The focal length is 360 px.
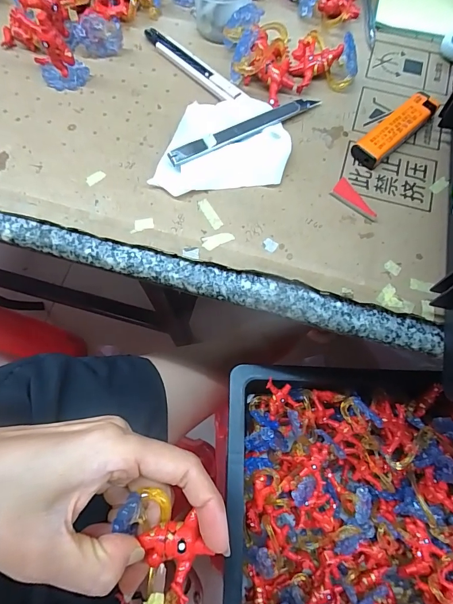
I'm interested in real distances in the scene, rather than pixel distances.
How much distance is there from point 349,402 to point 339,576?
182 mm

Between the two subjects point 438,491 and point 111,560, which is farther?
point 438,491

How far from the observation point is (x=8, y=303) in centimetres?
97.7

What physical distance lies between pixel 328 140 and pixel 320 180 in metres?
0.040

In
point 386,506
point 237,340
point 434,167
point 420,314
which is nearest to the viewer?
point 420,314

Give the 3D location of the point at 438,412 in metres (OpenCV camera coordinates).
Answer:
(0.225, 0.117, 0.377)

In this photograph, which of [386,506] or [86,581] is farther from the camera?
[386,506]

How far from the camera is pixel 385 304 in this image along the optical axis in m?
0.246

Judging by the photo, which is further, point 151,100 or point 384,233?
point 151,100

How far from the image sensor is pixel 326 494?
0.389m

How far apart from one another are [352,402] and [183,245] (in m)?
0.238

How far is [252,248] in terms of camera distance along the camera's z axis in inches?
10.21

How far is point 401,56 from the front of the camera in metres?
0.329

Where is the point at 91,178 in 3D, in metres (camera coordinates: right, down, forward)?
(-0.103, -0.094, 0.280)

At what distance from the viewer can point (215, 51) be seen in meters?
0.331

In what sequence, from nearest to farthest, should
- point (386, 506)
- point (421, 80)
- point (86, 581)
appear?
point (86, 581) < point (421, 80) < point (386, 506)

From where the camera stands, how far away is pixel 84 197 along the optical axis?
27.6cm

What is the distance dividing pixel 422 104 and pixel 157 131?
0.703 feet

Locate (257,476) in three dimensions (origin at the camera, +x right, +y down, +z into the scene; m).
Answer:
(0.033, 0.184, 0.373)

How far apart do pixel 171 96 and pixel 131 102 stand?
0.034 meters

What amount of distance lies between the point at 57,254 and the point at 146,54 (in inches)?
7.91

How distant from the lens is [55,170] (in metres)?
0.285

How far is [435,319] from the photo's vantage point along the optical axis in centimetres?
24.3
